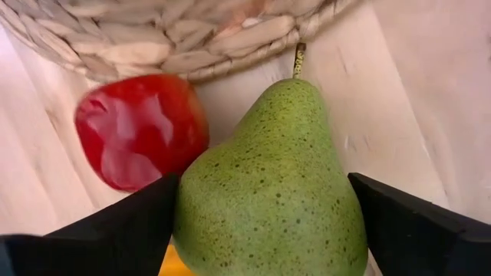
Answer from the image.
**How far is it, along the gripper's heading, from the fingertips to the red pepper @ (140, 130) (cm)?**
Around 1.1 centimetres forward.

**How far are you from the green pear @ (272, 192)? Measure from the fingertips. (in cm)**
Around 3.5 centimetres, I'd say.

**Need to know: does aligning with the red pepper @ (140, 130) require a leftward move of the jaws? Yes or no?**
yes

